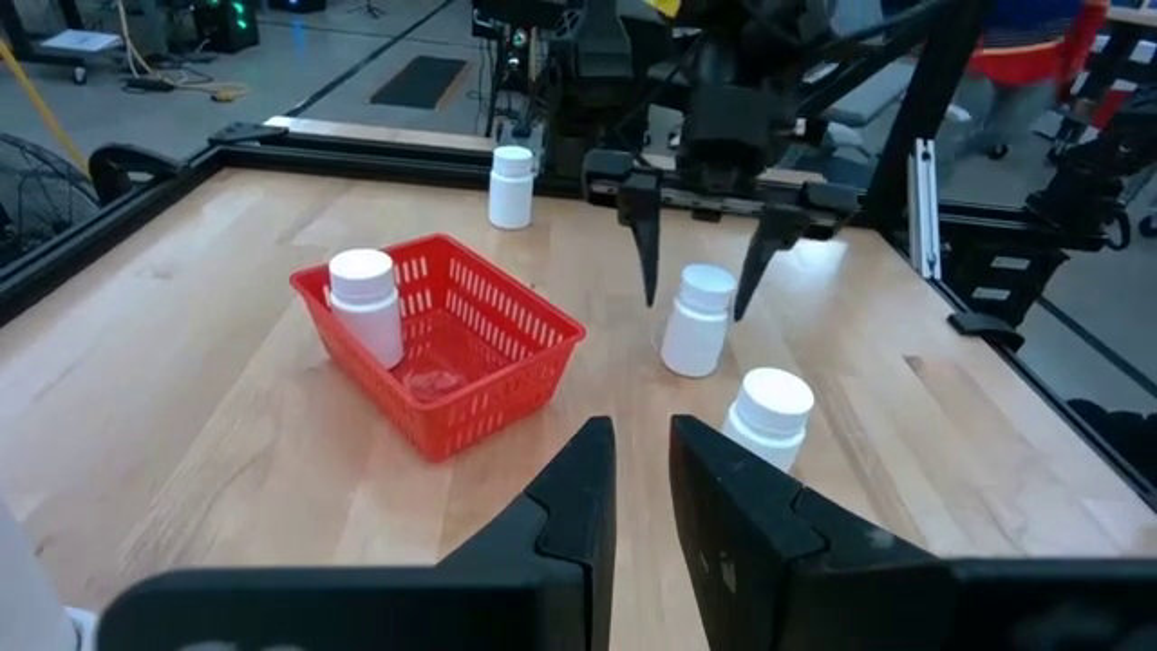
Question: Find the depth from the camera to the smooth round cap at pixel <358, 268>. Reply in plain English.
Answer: Seen from the camera, the smooth round cap at pixel <358, 268> lies at a depth of 343 mm.

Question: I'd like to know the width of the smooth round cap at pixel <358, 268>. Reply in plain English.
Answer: A gripper closing on the smooth round cap at pixel <358, 268> needs an opening of about 35 mm.

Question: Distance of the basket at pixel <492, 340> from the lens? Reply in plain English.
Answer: From the look of it, the basket at pixel <492, 340> is 403 mm from the camera.

